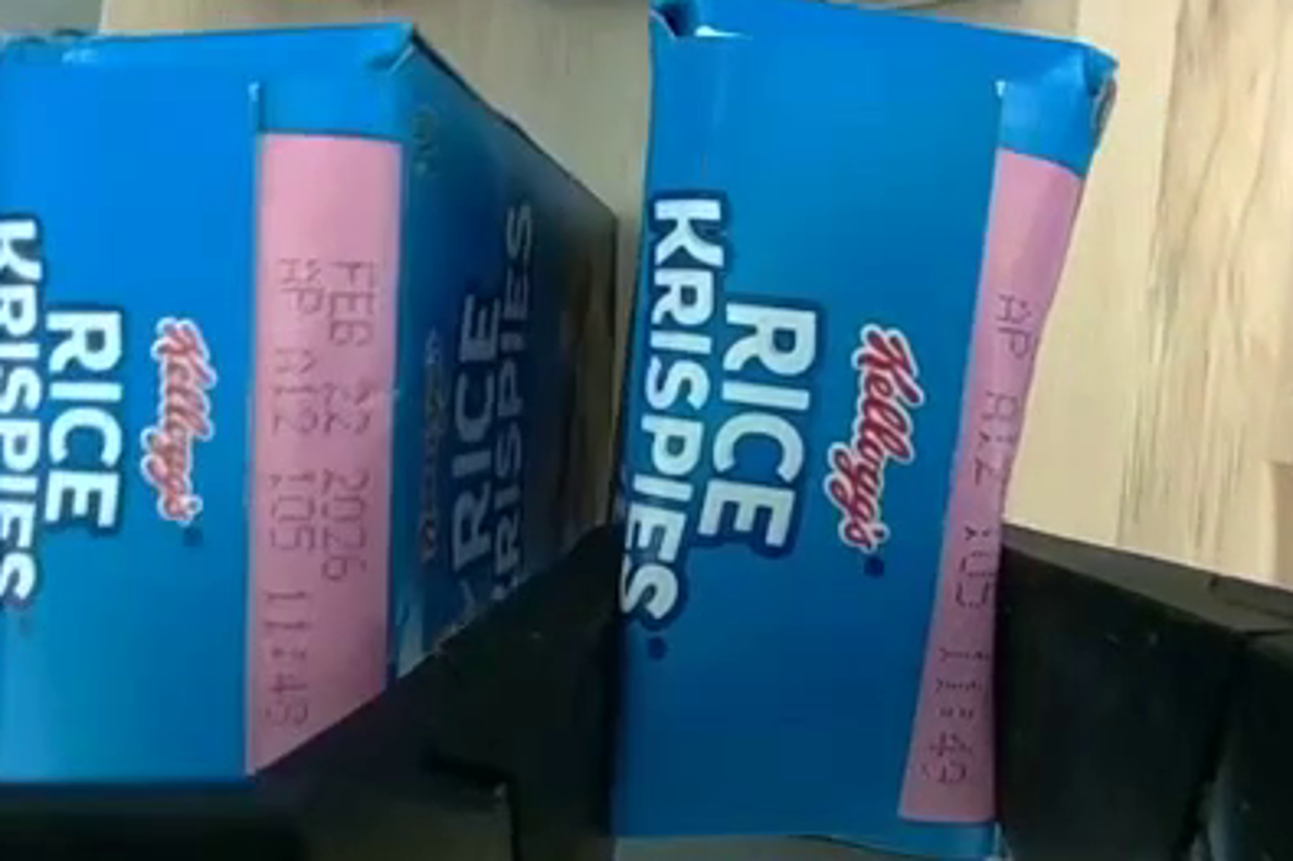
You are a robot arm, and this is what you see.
camera range to the blue cereal box at (875,142) (meters): 0.086
the blue cereal box at (875,142) measured width (meters): 0.033
longest extent of the blue cereal box at (875,142) (meters): 0.069
